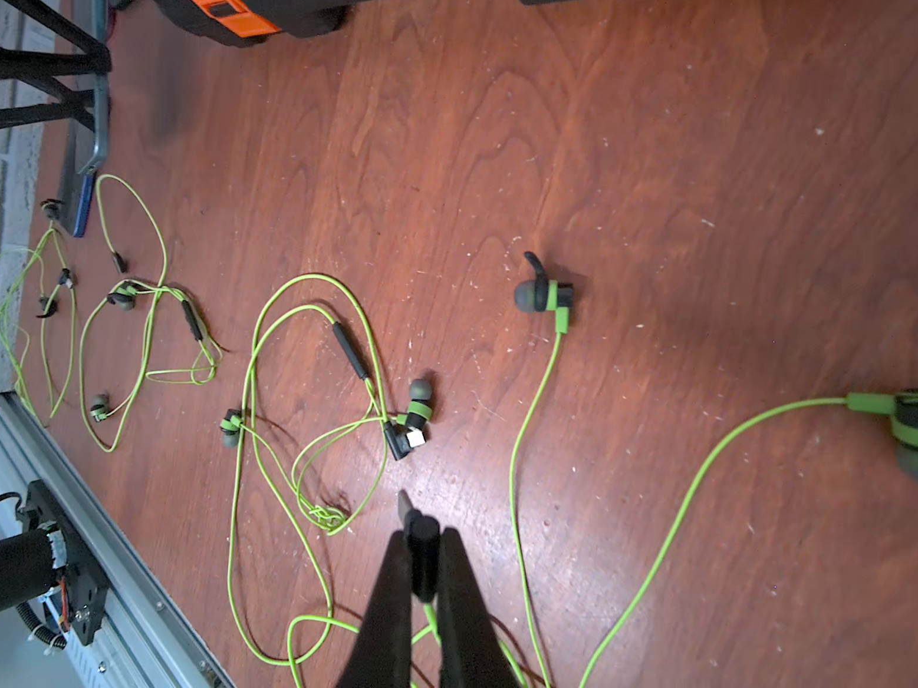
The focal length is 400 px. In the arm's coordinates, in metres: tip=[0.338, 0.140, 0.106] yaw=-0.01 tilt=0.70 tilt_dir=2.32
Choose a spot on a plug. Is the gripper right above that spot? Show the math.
Plug: pixel (422, 545)
Spot straight below the gripper: (536, 454)
Error right in the picture ≈ 0.004 m
Error up in the picture ≈ 0.007 m (as if seen from straight overhead; perspective puts the point's pixel below the landing spot)
Picture right, in the arm's axes = (cos(yaw), sin(yaw)) = (cos(-0.01), sin(-0.01)) = (1.000, -0.010)
Picture up, in the arm's axes = (-sin(yaw), cos(yaw)) = (0.010, 1.000)
Move = error right × picture right + error up × picture up = 0.004 × (1.000, -0.010) + 0.007 × (0.010, 1.000) = (0.004, 0.007) m
New position = tip + move = (0.338, 0.140) + (0.004, 0.007) = (0.342, 0.147) m
Distance to move = √(0.004² + 0.007²) = 0.008 m
Lined up (within 0.02 m)? 0.008 < 0.02, so yes
